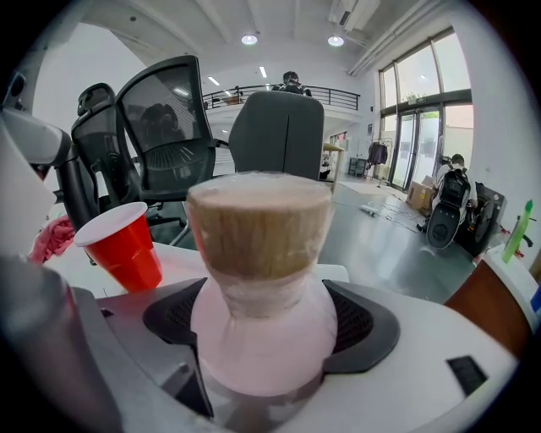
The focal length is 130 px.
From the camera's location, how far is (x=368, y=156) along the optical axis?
125.07 inches

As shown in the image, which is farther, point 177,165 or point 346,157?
point 346,157

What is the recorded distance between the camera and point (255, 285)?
5.5cm

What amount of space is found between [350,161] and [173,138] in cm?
520.5

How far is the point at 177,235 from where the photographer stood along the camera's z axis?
0.934 meters

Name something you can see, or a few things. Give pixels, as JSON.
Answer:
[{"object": "red cup", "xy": [123, 246]}, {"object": "pink bottle", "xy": [258, 320]}]

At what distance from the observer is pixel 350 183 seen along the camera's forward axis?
105.31 inches

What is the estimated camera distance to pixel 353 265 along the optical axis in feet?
2.187

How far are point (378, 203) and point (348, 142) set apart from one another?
371.0cm

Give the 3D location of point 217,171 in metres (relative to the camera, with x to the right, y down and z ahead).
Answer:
(-0.451, -0.396, 1.046)

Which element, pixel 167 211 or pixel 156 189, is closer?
pixel 156 189

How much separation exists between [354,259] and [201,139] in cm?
106.2

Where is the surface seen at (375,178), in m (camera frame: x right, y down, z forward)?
(3.460, -1.214, 3.351)

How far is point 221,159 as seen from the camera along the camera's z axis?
3.372 ft

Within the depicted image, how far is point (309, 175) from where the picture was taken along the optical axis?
1.836 feet

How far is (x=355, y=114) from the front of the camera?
3.358m

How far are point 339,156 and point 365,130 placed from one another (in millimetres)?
4427

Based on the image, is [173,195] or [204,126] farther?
[173,195]
